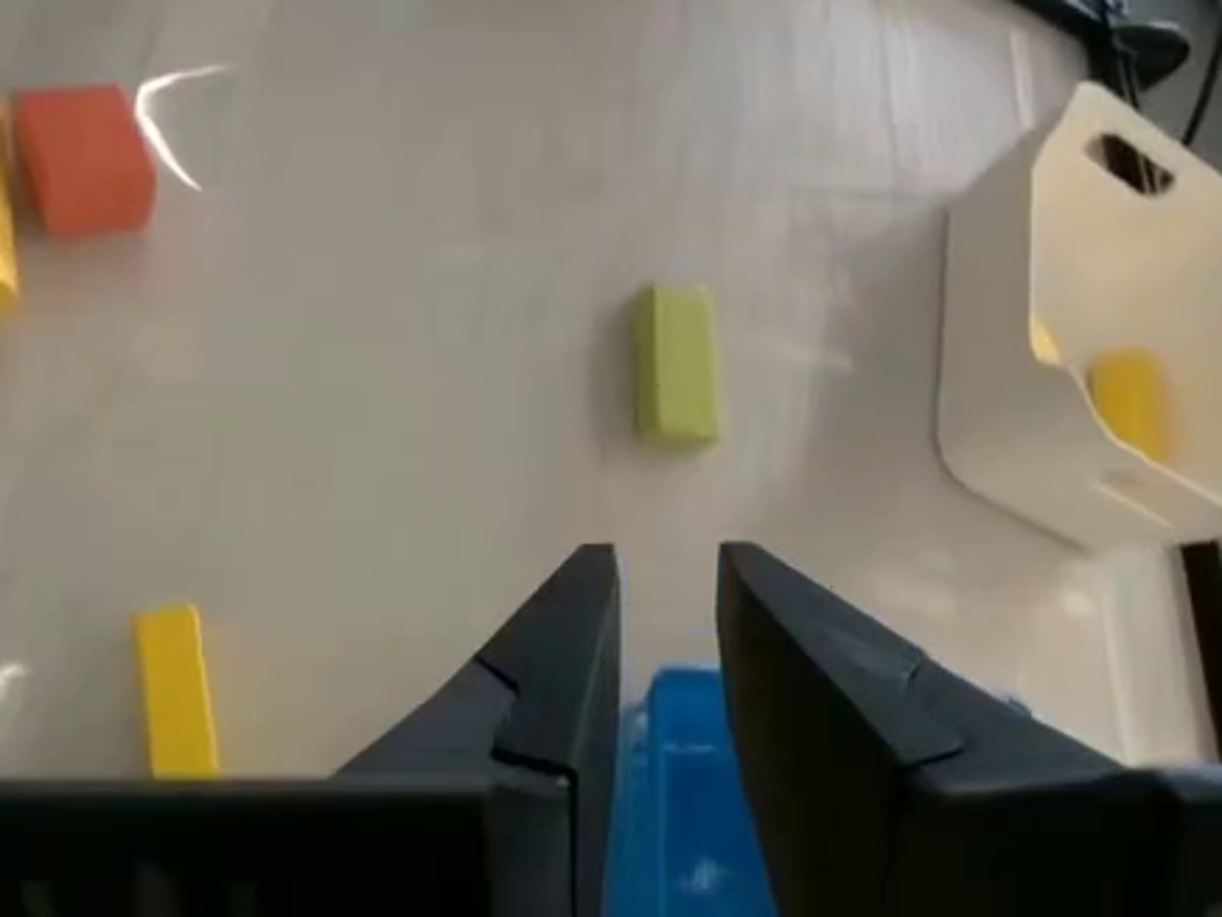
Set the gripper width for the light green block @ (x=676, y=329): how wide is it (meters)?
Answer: Roughly 0.031m.
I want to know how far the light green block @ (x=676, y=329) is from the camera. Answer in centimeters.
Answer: Roughly 34.7cm.
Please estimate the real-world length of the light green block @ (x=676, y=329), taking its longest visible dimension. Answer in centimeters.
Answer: Roughly 6.2cm.
